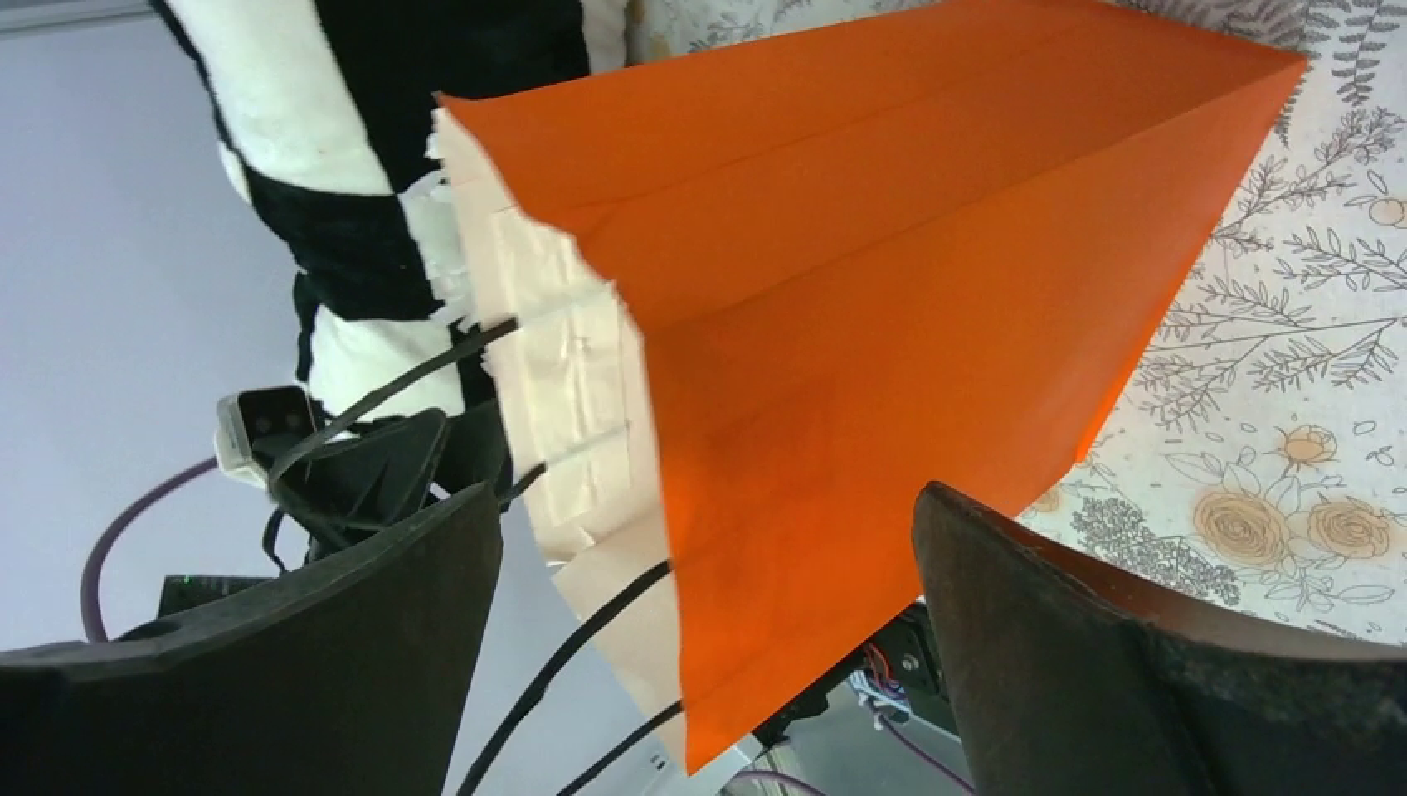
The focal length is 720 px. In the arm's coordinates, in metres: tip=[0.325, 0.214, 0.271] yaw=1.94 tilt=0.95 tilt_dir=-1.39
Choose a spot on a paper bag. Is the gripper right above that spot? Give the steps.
Paper bag: at (833, 236)
Spot straight below the gripper: (1285, 176)
Error right in the image ≈ -0.021 m
Error up in the image ≈ 0.034 m (measured parallel to the ground, though from here the point appears below the landing spot)
Image right, in the arm's axes = (cos(yaw), sin(yaw)) = (cos(1.94), sin(1.94)) = (-0.361, 0.933)
Image up, in the arm's axes = (-sin(yaw), cos(yaw)) = (-0.933, -0.361)
Move = error right · image right + error up · image up = -0.021 · (-0.361, 0.933) + 0.034 · (-0.933, -0.361) = (-0.024, -0.032) m
Target = tip + move = (0.325, 0.214) + (-0.024, -0.032) = (0.301, 0.182) m
Length of the move = √((-0.024)² + (-0.032)²) = 0.040 m
Lined up (within 0.02 m)? 0.040 ≥ 0.02, so no
